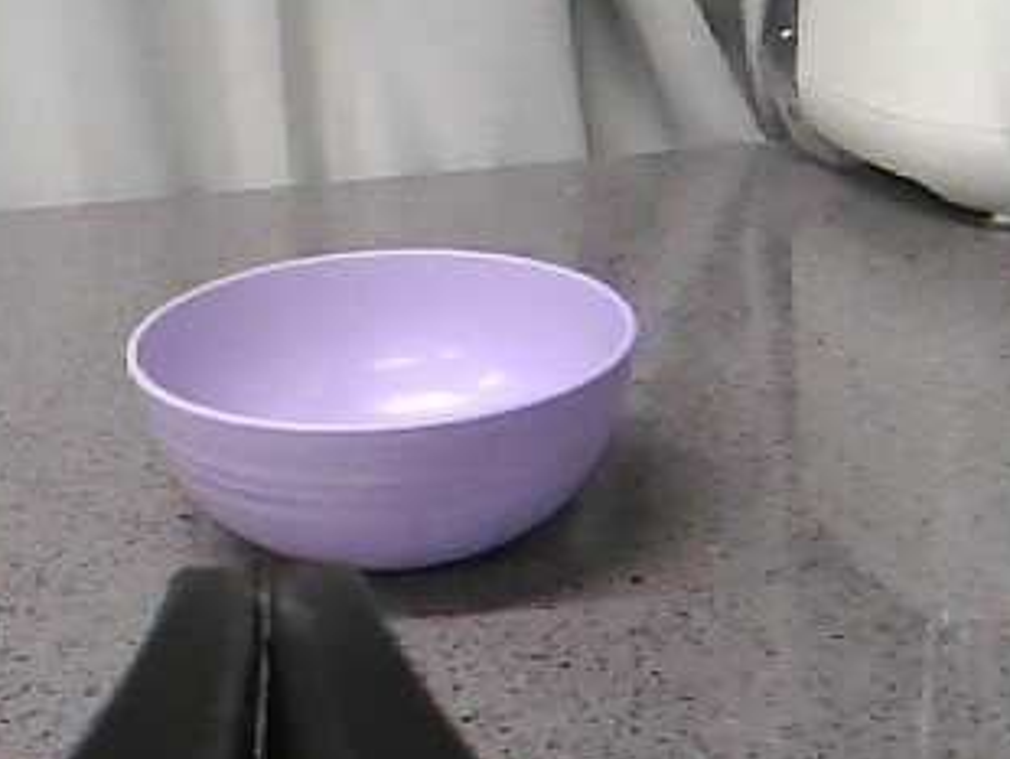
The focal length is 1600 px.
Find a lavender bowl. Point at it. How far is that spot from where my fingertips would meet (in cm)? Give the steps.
Where the fingertips would meet: at (273, 680), depth ≈ 12.0 cm
Lavender bowl: at (369, 447), depth ≈ 36.6 cm
Ahead = object depth − fingertip depth = 36.6 − 12.0 = 24.6 cm
Right of the fingertips ≈ 2.2 cm
Down from the fingertips ≈ 0.8 cm
Total distance = √(ahead² + right² + down²) = √(24.6² + 2.2² + 0.8²) = 24.7 cm
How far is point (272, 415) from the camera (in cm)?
47.0
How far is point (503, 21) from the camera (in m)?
0.782
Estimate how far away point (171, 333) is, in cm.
45.1
